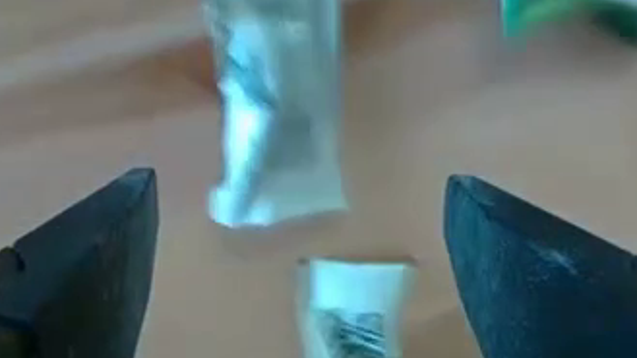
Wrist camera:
What translation, sideways and vertical only, points the jaws at the wrapper at pixel (272, 2) in mm? Answer: left by 6 millimetres; up by 29 millimetres
What is the remaining forward travel for the fingers to reach the wrapper at pixel (272, 2) in mm? Answer: 33 millimetres
